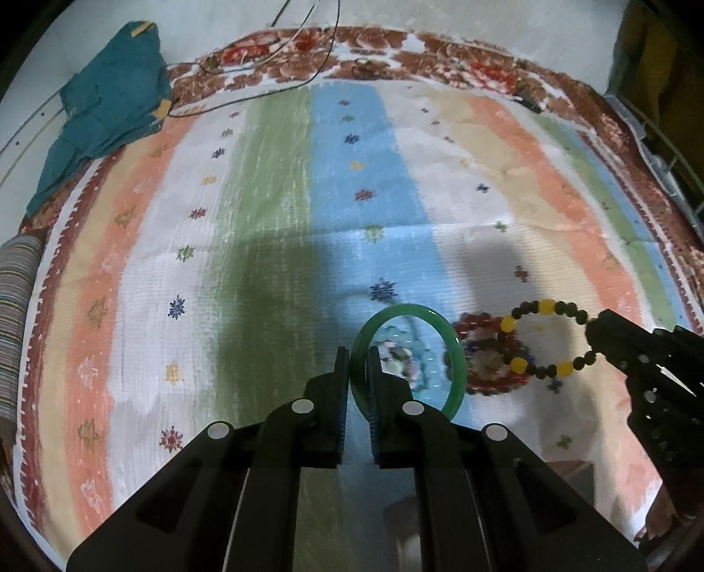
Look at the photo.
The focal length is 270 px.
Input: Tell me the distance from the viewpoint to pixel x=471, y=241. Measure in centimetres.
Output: ~24.8 cm
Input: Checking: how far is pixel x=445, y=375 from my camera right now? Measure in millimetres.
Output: ~195 mm
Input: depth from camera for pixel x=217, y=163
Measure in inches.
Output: ~11.7 in
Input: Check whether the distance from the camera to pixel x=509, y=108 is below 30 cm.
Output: no
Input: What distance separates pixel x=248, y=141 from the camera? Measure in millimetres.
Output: ~318 mm
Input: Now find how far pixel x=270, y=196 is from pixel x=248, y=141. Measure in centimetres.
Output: ~13.4 cm
